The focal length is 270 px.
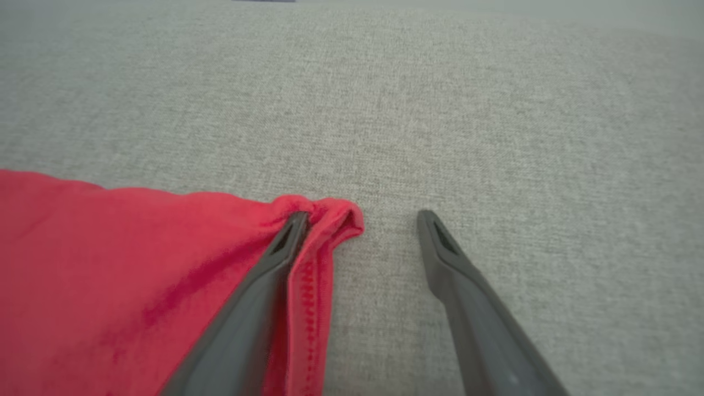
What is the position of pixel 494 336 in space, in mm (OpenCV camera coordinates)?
(33, 32, 61)

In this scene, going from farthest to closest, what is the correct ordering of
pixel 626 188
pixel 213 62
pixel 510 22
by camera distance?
pixel 510 22 > pixel 213 62 > pixel 626 188

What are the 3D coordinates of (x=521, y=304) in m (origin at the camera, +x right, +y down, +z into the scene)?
(0.056, 0.035, 0.088)

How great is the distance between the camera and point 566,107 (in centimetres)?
12.9

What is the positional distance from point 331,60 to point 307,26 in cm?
3.8

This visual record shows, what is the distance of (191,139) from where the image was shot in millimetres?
118

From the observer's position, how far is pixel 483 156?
0.115m

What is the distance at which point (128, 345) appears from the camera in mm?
78

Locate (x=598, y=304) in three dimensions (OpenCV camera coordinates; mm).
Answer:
(84, 36, 88)

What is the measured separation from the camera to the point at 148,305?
3.24 inches

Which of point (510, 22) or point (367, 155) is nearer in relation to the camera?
point (367, 155)

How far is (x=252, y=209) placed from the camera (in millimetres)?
100

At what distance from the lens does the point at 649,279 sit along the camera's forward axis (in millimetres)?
92

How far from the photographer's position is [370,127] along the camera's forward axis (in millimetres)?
122

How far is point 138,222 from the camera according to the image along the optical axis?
0.094 metres

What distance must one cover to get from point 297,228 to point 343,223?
0.055 feet

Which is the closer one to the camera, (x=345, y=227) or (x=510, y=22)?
(x=345, y=227)

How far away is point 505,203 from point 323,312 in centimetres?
7.9

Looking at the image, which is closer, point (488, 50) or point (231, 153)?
point (231, 153)

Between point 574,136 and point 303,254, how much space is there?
0.131 metres

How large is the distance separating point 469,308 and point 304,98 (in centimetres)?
11.1

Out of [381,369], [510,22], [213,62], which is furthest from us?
[510,22]

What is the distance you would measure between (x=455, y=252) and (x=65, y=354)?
0.394ft
